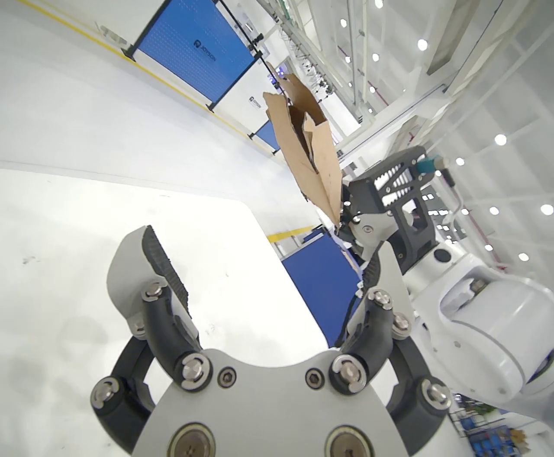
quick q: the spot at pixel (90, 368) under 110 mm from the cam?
no
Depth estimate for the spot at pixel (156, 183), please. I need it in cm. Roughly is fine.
147 cm
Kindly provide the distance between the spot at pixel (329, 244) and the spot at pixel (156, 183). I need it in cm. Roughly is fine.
126 cm
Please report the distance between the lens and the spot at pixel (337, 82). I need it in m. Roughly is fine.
5.71 m
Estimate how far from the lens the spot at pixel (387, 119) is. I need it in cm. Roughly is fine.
509 cm
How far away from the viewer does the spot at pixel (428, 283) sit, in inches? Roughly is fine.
8 in
